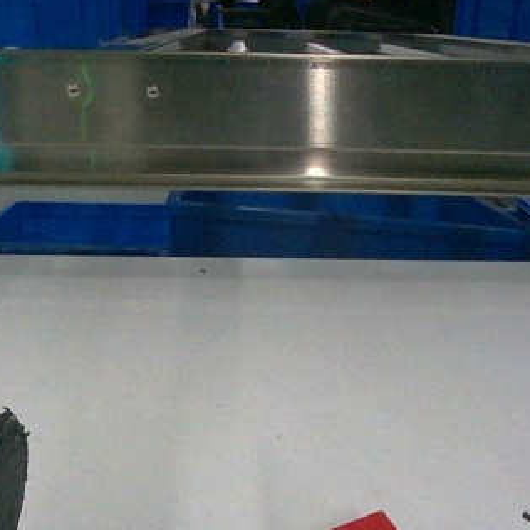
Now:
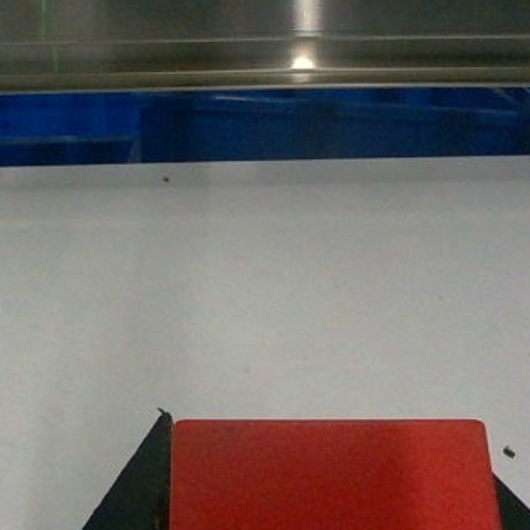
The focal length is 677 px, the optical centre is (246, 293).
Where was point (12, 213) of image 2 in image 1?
[62, 294]
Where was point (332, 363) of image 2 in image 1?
[358, 432]
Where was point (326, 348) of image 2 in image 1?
[352, 419]
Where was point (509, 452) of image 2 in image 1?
[527, 516]
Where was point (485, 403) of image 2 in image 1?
[503, 473]
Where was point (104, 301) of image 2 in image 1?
[146, 371]
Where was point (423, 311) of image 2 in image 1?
[441, 390]
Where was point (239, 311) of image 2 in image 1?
[270, 384]
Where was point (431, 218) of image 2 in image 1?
[447, 312]
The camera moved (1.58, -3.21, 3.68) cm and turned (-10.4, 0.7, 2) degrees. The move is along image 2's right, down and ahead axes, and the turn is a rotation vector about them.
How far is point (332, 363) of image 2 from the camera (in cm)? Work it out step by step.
Match in image 1: (358, 432)
Lens distortion: small
With the camera's turn undone = (358, 432) rotated by (10.4, -0.7, -2) degrees = (350, 303)
Shift in y = 303 − 363 = -60 px
Pixels from centre = 303 − 293 = 10 px
Depth = (focal length × move down − pixels from centre × move ahead) / shift = (677 × (-3.21) − 10 × 3.68) / (-60) = (-2173.17 − 36.8) / (-60) = -2209.97 / (-60) = 36.8 cm
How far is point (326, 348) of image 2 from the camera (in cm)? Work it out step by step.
Match in image 1: (352, 419)
Lens distortion: small
With the camera's turn undone = (352, 419) rotated by (10.4, -0.7, -2) degrees = (344, 291)
Shift in y = 291 − 348 = -57 px
Pixels from centre = 291 − 293 = -2 px
Depth = (focal length × move down − pixels from centre × move ahead) / shift = (677 × (-3.21) − (-2) × 3.68) / (-57) = (-2173.17 − (-7.36)) / (-57) = -2165.81 / (-57) = 38.0 cm
